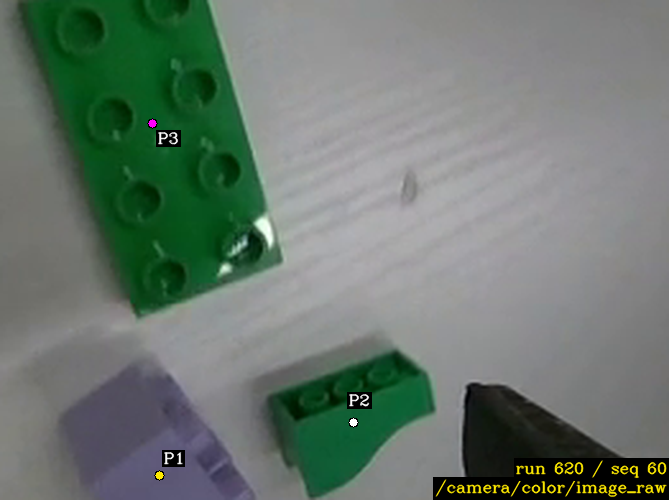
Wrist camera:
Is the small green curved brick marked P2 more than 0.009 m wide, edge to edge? yes
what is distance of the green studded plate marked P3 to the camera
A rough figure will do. 0.18 m
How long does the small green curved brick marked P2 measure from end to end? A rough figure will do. 0.03 m
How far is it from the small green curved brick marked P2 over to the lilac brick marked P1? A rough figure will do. 0.05 m
